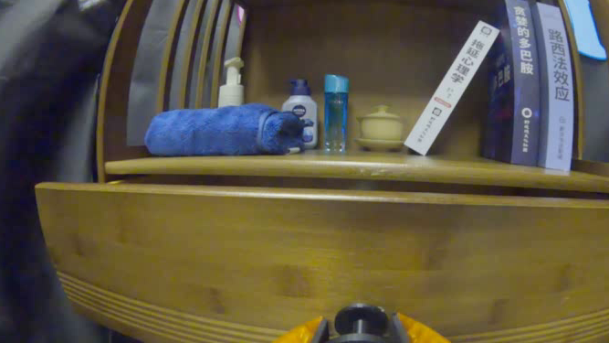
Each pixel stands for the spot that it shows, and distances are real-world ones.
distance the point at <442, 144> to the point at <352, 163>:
0.353 meters
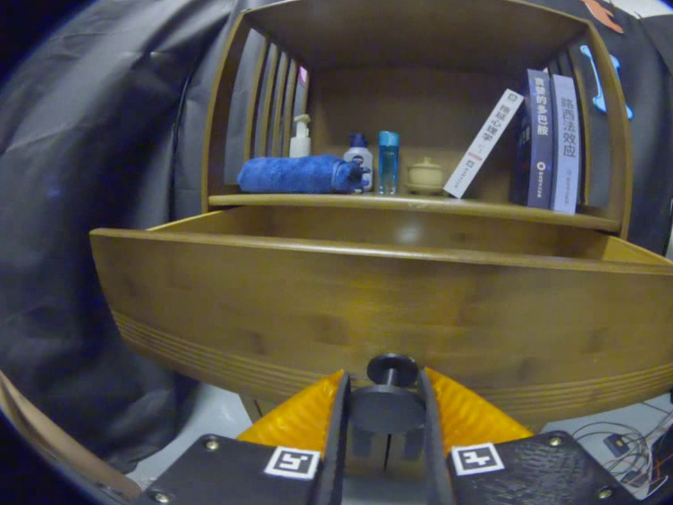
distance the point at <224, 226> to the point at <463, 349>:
0.316 meters
